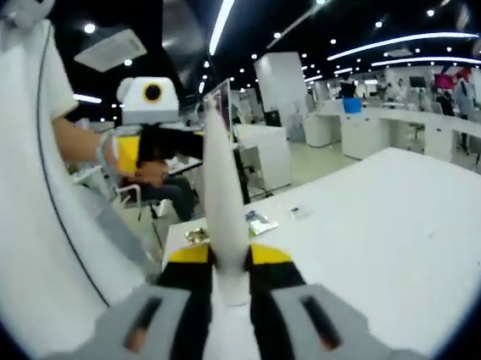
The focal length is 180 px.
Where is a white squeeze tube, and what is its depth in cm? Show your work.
Position in the image: (226, 223)
Edge pixels: (205, 205), (242, 200)
Span in the image = sqrt((242 - 205)^2 + (205 - 200)^2) = 37 px
Actual span: about 1.9 cm
Distance = focal length * actual span / span in the image = 180 * 1.9 / 37 = 9.2 cm
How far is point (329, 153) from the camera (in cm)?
285.6
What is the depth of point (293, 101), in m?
4.20
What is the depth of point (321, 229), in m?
0.37
